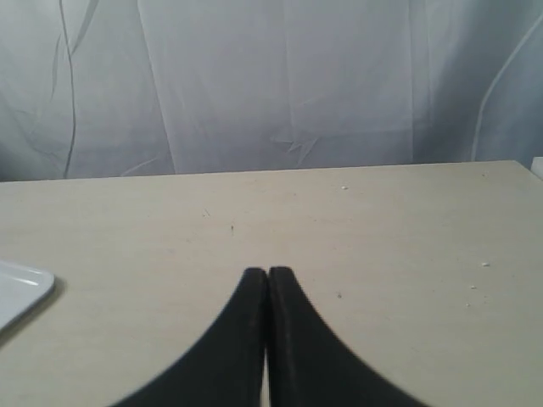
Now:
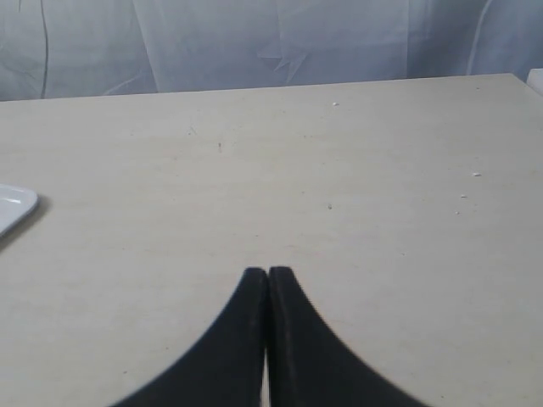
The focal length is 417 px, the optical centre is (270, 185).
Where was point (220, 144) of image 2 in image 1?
[232, 227]
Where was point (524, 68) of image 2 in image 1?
[527, 155]
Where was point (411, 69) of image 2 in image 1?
[416, 154]
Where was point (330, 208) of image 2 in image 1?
[340, 296]
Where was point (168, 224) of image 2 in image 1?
[179, 310]
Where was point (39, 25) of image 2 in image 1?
[69, 110]
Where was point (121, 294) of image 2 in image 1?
[129, 386]
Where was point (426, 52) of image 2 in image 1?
[430, 139]
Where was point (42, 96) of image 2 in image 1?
[65, 176]
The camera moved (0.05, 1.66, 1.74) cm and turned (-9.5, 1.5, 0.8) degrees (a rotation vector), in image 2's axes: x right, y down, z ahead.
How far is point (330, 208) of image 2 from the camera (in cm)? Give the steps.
In image 1: (340, 296)
Lens distortion: small
With the camera's turn undone = (340, 296) rotated by (9.5, -1.5, -0.8) degrees = (328, 223)
Shift in y = 223 - 208 = 15 px
Pixels from centre = 223 - 185 = 38 px
Depth = (focal length * move down - pixels from centre * move ahead) / shift = (417 * 1.66 - 38 * 1.74) / 15 = (692.22 - 66.12) / 15 = 626.1 / 15 = 41.7 cm
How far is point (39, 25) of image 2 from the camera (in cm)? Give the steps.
In image 1: (69, 110)
Lens distortion: small
With the camera's turn undone = (69, 110) rotated by (9.5, -1.5, -0.8) degrees = (44, 37)
Shift in y = 37 - 25 = 12 px
Pixels from centre = 37 - 185 = -148 px
Depth = (focal length * move down - pixels from centre * move ahead) / shift = (417 * 1.66 - (-148) * 1.74) / 12 = (692.22 - (-257.52)) / 12 = 949.74 / 12 = 79.1 cm
